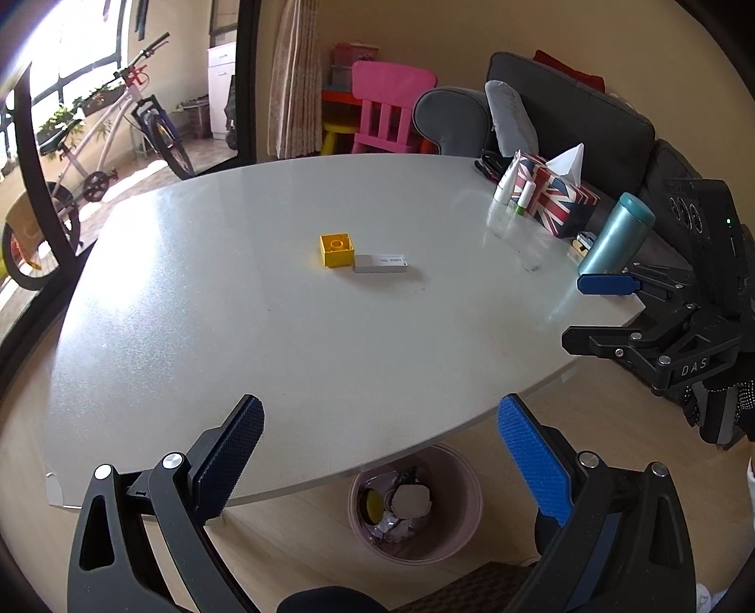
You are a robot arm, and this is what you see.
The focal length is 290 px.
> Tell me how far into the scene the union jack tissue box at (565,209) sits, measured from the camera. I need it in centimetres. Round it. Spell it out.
forty-one centimetres
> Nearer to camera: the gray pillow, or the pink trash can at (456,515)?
the pink trash can
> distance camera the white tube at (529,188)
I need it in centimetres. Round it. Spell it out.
forty-three centimetres
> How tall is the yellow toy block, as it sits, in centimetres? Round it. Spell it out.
two centimetres
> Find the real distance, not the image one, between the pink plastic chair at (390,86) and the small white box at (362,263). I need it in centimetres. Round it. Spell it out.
one hundred seven centimetres
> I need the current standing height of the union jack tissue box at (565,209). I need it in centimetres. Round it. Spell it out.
ten centimetres
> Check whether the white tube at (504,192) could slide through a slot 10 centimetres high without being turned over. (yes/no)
yes
